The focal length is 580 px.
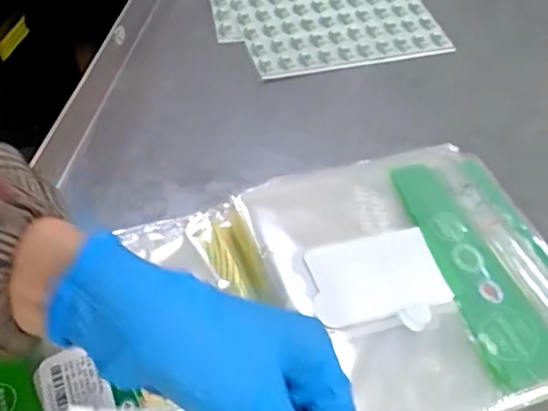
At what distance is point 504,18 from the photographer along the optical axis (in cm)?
82.7

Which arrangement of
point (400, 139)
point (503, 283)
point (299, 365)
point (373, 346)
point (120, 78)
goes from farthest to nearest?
1. point (120, 78)
2. point (400, 139)
3. point (503, 283)
4. point (373, 346)
5. point (299, 365)

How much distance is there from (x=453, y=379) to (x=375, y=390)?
0.174 ft

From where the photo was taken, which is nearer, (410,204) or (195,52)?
(410,204)

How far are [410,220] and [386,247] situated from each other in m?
0.04

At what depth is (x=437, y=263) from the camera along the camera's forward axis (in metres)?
0.42

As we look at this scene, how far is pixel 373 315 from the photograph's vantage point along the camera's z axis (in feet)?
1.25

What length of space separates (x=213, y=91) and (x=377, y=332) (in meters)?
0.29

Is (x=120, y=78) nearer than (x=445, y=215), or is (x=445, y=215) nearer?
(x=445, y=215)

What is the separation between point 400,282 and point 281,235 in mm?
89

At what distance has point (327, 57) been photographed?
594 millimetres

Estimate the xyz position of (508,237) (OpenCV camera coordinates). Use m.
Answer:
(0.185, 0.025, 0.458)

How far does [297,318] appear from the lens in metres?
0.26

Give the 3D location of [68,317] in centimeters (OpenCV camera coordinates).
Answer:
(-8.7, 4.8, 24.6)

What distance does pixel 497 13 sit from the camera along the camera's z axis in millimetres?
811

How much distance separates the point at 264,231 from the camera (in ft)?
1.35

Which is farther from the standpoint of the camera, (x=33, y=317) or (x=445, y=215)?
(x=445, y=215)

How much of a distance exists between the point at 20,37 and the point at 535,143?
913 millimetres

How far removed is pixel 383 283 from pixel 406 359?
5.4 centimetres

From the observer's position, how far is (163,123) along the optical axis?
1.749ft

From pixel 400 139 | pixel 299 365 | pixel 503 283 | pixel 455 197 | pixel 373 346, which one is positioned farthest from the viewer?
pixel 400 139

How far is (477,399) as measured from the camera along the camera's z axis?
1.169 ft

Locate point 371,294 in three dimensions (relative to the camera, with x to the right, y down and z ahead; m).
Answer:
(0.065, 0.060, 0.390)
